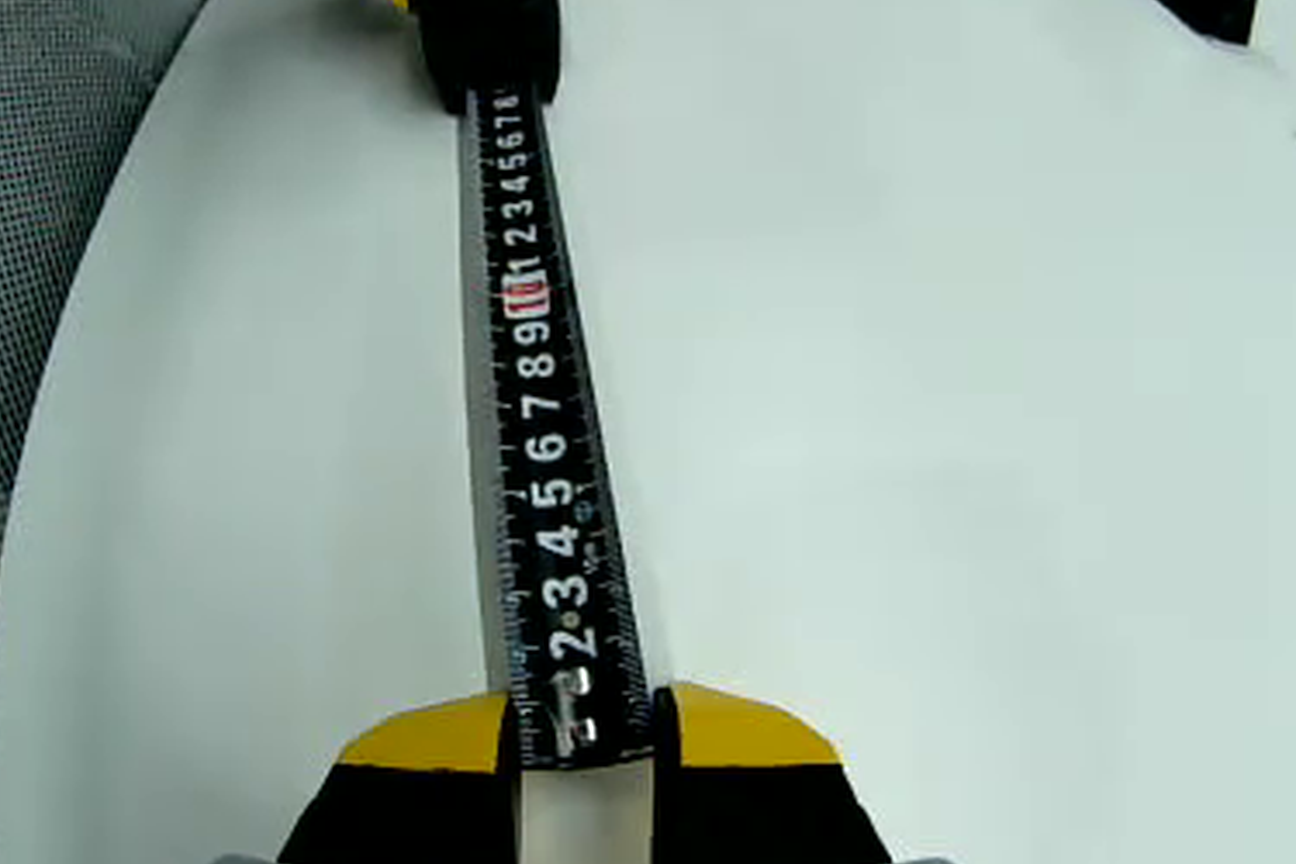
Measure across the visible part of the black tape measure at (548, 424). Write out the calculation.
Physical span ≈ 2.5 cm
Edges: (480, 438), (595, 416)
Apparent span = √((595 − 480)² + (438 − 416)²) = 117 px
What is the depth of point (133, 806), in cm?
10.8
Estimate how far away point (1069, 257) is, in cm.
19.0
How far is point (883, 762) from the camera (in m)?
0.117
